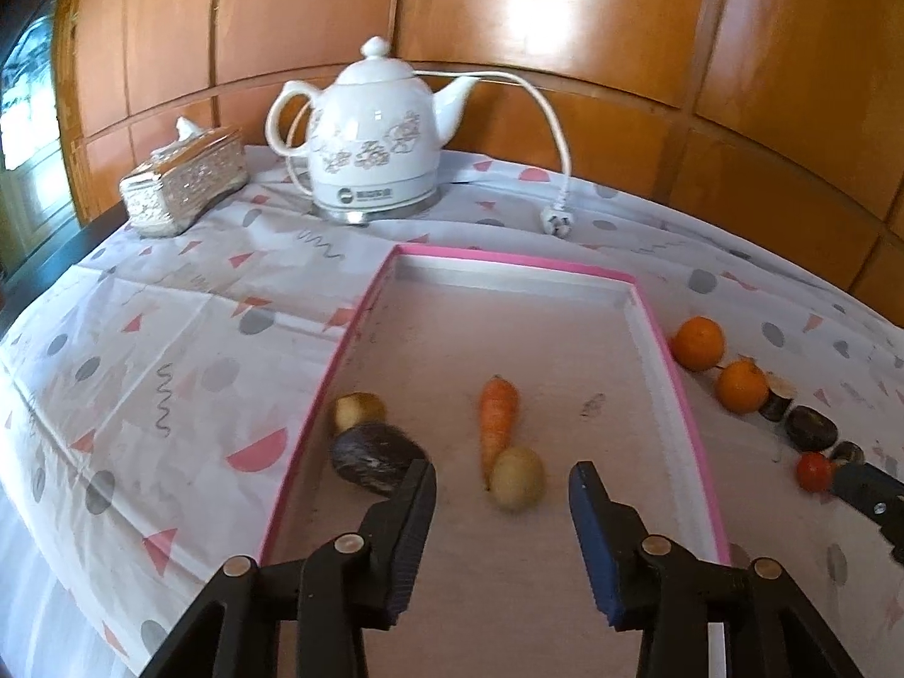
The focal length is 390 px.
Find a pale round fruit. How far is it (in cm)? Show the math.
Position in the image: (519, 473)
Endpoints: (515, 512), (520, 447)
Size in pixels = sqrt((520 - 515)**2 + (512 - 447)**2) = 65 px
Real size ~ 3.0 cm
Distance = focal length * real size / size in pixels = 390 * 3.0 / 65 = 18.0 cm
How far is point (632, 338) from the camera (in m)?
0.27
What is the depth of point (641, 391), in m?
0.24
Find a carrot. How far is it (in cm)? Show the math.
Position in the image: (498, 401)
Endpoints: (485, 487), (503, 378)
Size in pixels = sqrt((503 - 485)**2 + (487 - 378)**2) = 110 px
Real size ~ 5.7 cm
Distance = focal length * real size / size in pixels = 390 * 5.7 / 110 = 20.2 cm
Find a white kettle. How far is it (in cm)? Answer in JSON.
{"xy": [379, 129], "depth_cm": 30.0}
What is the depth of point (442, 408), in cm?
20.9
